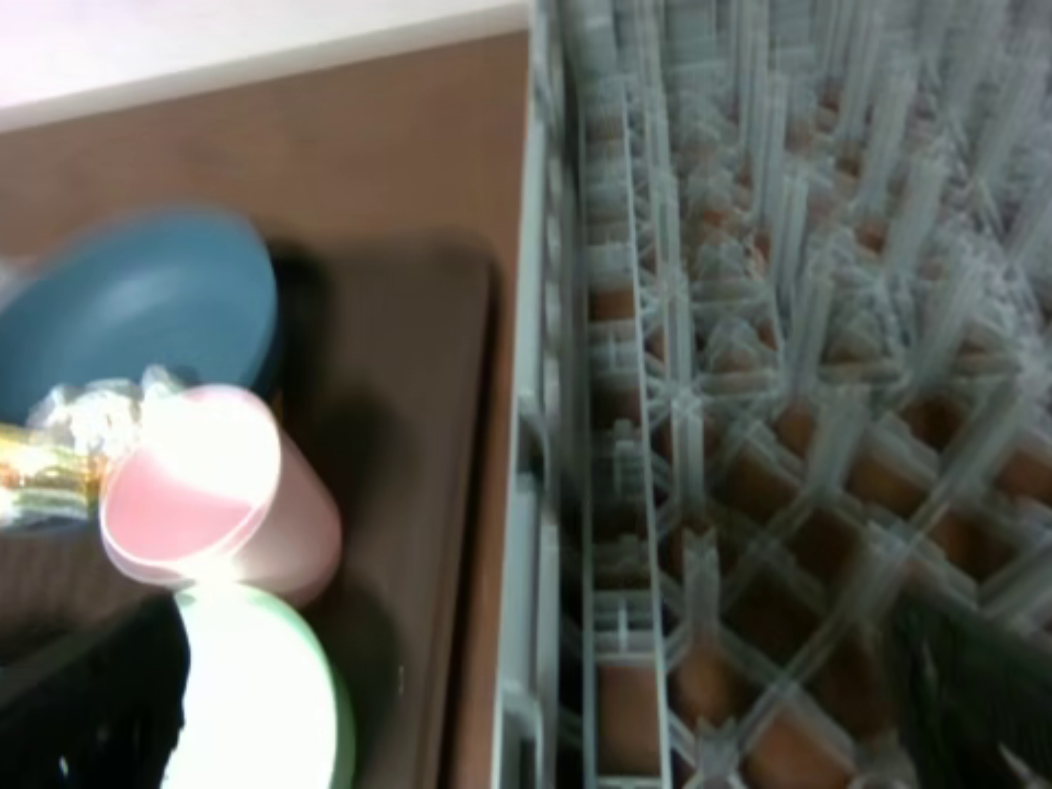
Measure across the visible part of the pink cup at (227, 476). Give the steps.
Actual size ≈ 7.4 cm
Endpoints: (213, 579), (240, 388)
Size in pixels = √((240 - 213)² + (579 - 388)²) = 193 px
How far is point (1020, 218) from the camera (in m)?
0.326
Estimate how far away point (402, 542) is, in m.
0.334
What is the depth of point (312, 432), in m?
0.379
